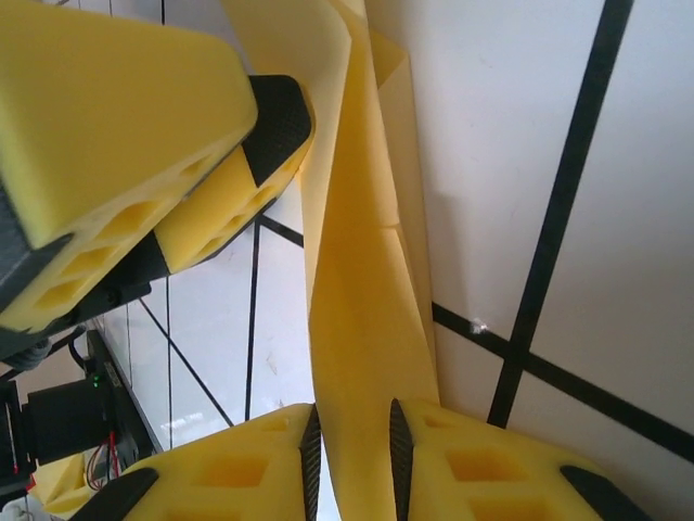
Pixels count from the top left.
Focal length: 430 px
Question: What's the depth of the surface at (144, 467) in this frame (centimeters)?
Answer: Around 6.6 centimeters.

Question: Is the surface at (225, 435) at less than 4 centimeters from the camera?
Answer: no

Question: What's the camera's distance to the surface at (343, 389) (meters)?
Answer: Close to 0.098 meters.

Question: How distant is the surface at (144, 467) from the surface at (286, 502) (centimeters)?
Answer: Around 2.3 centimeters.

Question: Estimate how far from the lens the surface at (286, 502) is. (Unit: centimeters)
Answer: That's 6.2 centimeters.

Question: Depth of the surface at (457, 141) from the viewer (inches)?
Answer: The surface at (457, 141) sits about 3.3 inches away.

